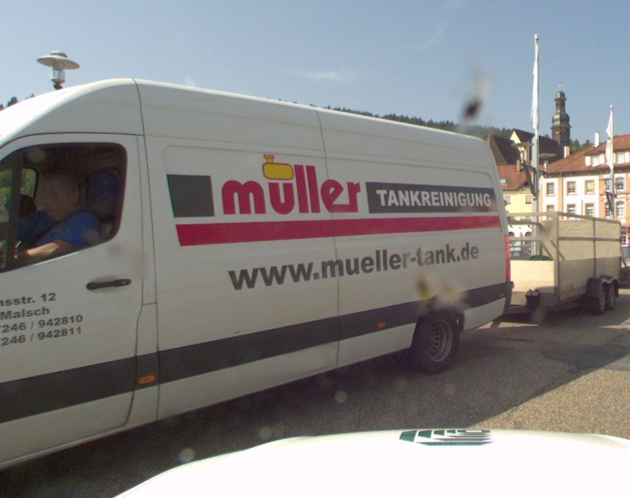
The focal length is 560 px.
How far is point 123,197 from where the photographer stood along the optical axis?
163 inches

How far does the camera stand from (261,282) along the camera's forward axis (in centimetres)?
439

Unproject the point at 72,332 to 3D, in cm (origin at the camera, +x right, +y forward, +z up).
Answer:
(-134, 363, -46)

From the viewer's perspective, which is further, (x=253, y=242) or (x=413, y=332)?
(x=413, y=332)

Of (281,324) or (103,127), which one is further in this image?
(281,324)

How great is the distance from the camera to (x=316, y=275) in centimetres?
474

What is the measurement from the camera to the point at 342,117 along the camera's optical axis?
519cm

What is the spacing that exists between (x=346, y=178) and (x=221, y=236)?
1341mm

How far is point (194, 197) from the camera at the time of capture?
163 inches

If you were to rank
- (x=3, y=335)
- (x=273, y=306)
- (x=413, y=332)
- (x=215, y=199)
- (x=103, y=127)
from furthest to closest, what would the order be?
(x=413, y=332) → (x=273, y=306) → (x=215, y=199) → (x=103, y=127) → (x=3, y=335)

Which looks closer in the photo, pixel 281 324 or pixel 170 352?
pixel 170 352

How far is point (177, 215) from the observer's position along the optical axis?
403 centimetres

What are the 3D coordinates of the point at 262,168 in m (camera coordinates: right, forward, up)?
(-0.37, 4.51, 0.62)

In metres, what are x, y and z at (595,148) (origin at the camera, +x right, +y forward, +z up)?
(37.46, 68.17, 13.29)

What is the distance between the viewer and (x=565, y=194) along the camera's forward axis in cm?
6704

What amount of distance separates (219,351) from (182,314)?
37 cm

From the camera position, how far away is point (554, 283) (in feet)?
26.3

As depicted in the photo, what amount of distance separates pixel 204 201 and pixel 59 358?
1.29 meters

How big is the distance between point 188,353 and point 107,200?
47.2 inches

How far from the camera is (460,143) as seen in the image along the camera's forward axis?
6.31 meters

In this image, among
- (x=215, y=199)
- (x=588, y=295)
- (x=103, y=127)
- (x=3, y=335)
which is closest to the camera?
(x=3, y=335)

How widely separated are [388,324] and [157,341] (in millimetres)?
2156

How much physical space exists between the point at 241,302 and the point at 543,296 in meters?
5.56
